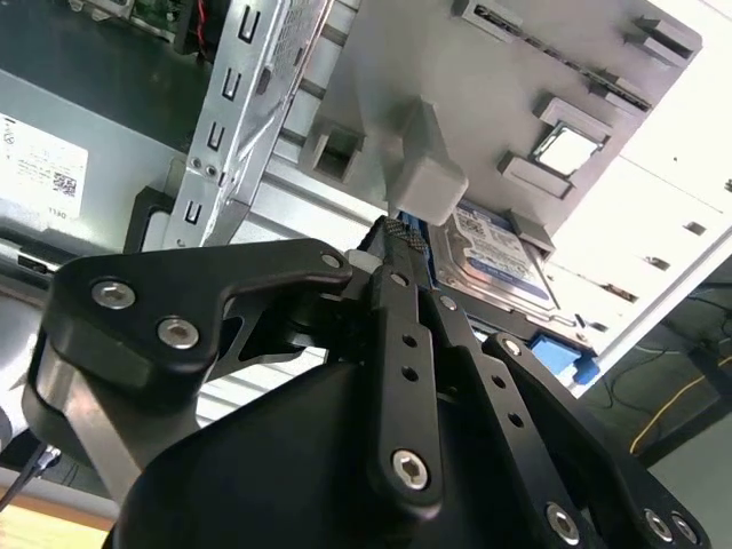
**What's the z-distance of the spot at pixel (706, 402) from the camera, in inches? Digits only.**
63

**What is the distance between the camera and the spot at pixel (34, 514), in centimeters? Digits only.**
69

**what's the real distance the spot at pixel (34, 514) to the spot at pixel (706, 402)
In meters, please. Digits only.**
1.96

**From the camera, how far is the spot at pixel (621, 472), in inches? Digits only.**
3

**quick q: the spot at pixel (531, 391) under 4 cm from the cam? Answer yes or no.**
No.

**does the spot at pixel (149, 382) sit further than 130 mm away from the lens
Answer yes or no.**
No.

